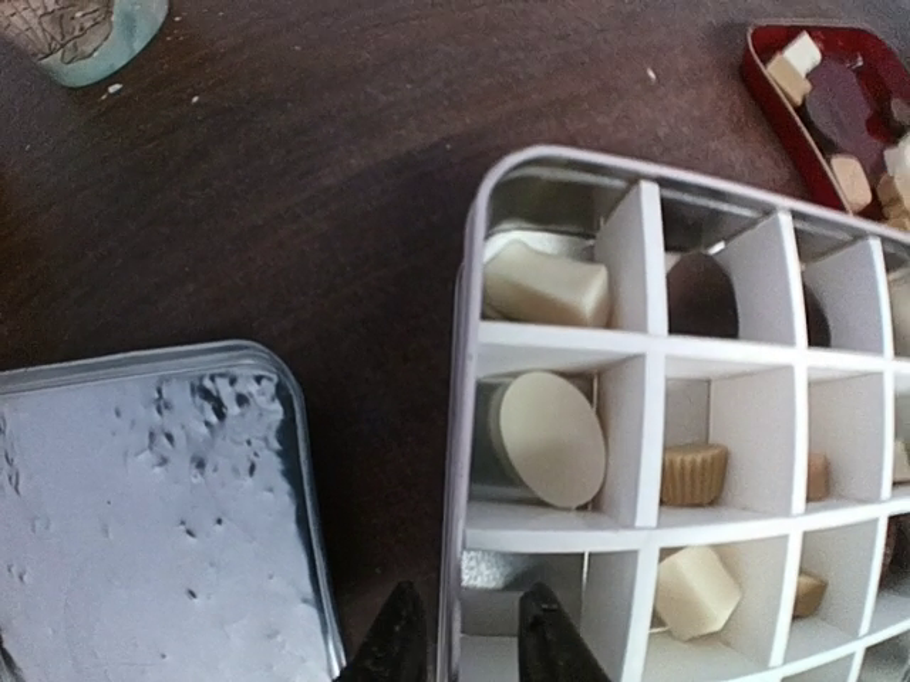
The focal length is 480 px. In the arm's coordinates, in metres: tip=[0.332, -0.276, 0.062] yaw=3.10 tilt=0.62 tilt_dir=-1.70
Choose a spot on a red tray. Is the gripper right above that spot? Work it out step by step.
Red tray: at (816, 174)
Going straight down, the gripper lands at: (462, 553)
Gap right in the image ≈ 0.155 m
Gap up in the image ≈ 0.147 m
Image right, in the arm's axes = (cos(yaw), sin(yaw)) = (cos(3.10), sin(3.10)) = (-0.999, 0.042)
Image up, in the arm's axes = (-sin(yaw), cos(yaw)) = (-0.042, -0.999)
Move = gap right × image right + gap up × image up = 0.155 × (-0.999, 0.042) + 0.147 × (-0.042, -0.999) = (-0.161, -0.140) m
Target = tip + move = (0.332, -0.276) + (-0.161, -0.140) = (0.171, -0.416) m
Distance to move = √((-0.161)² + (-0.140)²) = 0.213 m
Lined up (within 0.02 m)? 0.213 ≥ 0.02, so no
